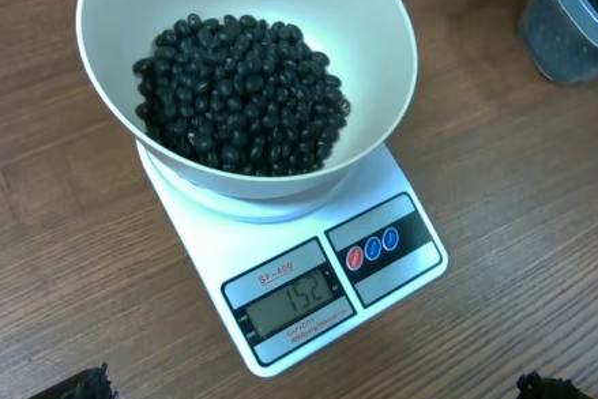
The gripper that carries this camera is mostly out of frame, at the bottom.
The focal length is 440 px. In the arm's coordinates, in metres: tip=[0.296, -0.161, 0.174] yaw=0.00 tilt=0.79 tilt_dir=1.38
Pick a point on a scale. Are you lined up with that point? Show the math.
Scale: at (309, 258)
Going straight down, the gripper lands at: (269, 389)
Error right in the picture ≈ 0.020 m
Error up in the picture ≈ 0.077 m
Picture right, in the arm's axes = (cos(yaw), sin(yaw)) = (cos(0.00), sin(0.00)) = (1.000, 0.000)
Picture up, in the arm's axes = (-sin(yaw), cos(yaw)) = (0.000, 1.000)
Move = error right × picture right + error up × picture up = 0.020 × (1.000, 0.000) + 0.077 × (0.000, 1.000) = (0.020, 0.077) m
Target = tip + move = (0.296, -0.161) + (0.020, 0.077) = (0.316, -0.084) m
Distance to move = √(0.020² + 0.077²) = 0.080 m
Lined up (within 0.02 m)? 0.080 ≥ 0.02, so no
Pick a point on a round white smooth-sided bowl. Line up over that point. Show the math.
Round white smooth-sided bowl: at (356, 26)
Going straight down, the gripper lands at: (269, 389)
Error right in the picture ≈ 0.039 m
Error up in the picture ≈ 0.216 m
Picture right, in the arm's axes = (cos(yaw), sin(yaw)) = (cos(0.00), sin(0.00)) = (1.000, 0.000)
Picture up, in the arm's axes = (-sin(yaw), cos(yaw)) = (0.000, 1.000)
Move = error right × picture right + error up × picture up = 0.039 × (1.000, 0.000) + 0.216 × (0.000, 1.000) = (0.039, 0.216) m
Target = tip + move = (0.296, -0.161) + (0.039, 0.216) = (0.335, 0.055) m
Distance to move = √(0.039² + 0.216²) = 0.219 m
Lined up before moving (within 0.02 m)? 0.219 ≥ 0.02, so no
